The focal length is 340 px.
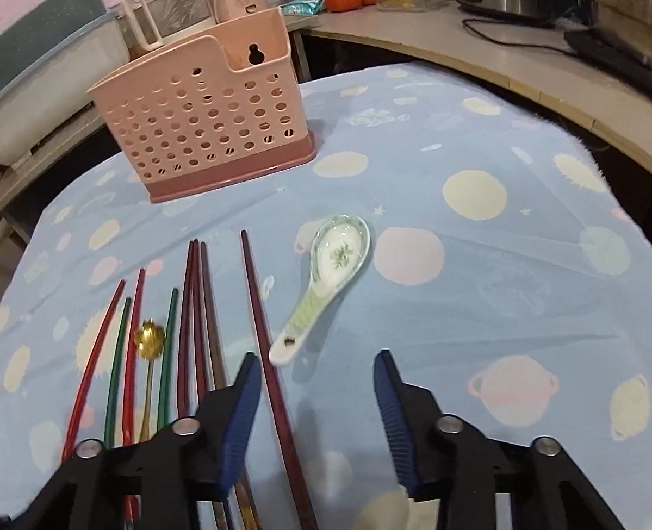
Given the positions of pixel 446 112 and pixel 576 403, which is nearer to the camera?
pixel 576 403

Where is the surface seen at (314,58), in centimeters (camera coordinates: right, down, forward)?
(-2.4, -48.6, 68.9)

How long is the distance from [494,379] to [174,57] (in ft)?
1.033

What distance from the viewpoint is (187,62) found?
22.0cm

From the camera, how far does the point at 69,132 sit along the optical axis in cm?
47.9

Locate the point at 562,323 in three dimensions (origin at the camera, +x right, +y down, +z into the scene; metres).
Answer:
(0.143, 0.034, 0.165)

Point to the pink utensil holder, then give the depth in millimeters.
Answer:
(213, 120), 266 millimeters

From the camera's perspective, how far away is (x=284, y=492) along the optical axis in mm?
140

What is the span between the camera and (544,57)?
0.359 meters

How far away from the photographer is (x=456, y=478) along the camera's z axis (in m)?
0.056

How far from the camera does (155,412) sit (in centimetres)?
17.9

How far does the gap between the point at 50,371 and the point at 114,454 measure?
24.4cm

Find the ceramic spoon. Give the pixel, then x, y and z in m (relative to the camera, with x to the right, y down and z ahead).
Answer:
[324, 284], at (-0.001, 0.012, 0.212)

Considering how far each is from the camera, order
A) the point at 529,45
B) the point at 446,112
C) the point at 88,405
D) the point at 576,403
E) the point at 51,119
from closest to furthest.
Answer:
the point at 576,403, the point at 88,405, the point at 446,112, the point at 529,45, the point at 51,119

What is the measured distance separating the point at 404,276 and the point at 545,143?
23.1 centimetres

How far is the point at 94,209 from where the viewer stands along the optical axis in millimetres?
360

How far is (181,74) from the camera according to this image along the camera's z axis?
226 mm

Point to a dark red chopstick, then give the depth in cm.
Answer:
[279, 392], 17.4 cm

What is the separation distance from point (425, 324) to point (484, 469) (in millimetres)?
131

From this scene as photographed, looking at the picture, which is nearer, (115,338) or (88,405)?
(88,405)
